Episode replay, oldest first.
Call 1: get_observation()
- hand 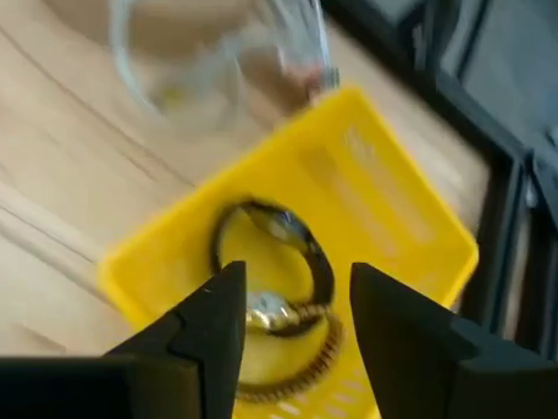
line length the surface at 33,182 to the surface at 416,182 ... 7.4 in
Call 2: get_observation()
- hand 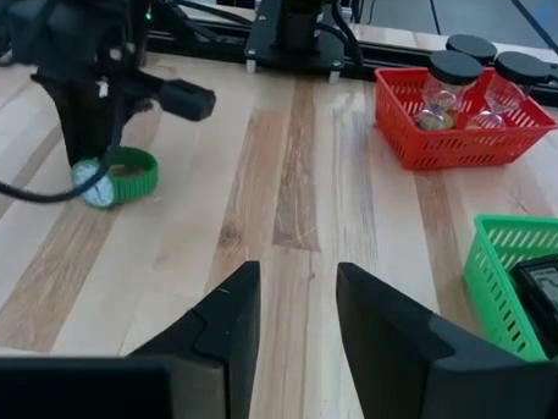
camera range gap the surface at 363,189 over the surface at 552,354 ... 4.4 in
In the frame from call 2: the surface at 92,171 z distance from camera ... 12.4 in
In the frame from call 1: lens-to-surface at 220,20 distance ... 8.4 in
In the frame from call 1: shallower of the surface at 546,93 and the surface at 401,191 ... the surface at 401,191
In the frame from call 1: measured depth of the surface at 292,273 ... 8.8 in
